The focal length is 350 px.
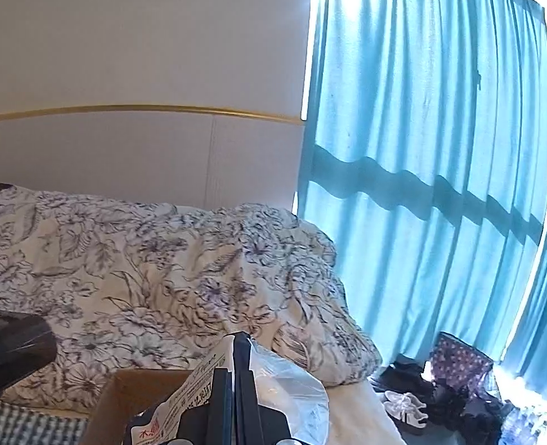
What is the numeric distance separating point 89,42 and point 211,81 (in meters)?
0.519

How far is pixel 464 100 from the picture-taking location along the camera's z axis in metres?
1.402

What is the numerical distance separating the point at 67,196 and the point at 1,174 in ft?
1.929

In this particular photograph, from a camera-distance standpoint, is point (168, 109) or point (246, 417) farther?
point (168, 109)

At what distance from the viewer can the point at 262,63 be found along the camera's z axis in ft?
3.962

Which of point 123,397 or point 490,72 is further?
point 490,72

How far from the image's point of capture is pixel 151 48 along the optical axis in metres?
1.135

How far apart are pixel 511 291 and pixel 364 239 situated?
1039 millimetres

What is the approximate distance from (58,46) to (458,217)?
1883 mm

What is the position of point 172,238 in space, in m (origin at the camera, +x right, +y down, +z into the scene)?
(-0.224, 0.032, 0.753)

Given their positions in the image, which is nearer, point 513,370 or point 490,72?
point 490,72

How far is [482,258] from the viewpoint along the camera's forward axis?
5.235 ft

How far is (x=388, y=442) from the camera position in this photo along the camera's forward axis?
467 mm

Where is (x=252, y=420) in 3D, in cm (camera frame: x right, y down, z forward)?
(-0.5, 5.4, 8.4)

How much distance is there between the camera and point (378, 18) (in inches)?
50.43

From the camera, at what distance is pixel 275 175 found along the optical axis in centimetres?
128.7

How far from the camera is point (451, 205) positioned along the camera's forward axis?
1482 millimetres

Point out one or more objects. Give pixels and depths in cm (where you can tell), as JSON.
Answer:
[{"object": "tissue pack", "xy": [175, 412]}, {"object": "cardboard box", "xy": [125, 395], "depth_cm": 36.2}]
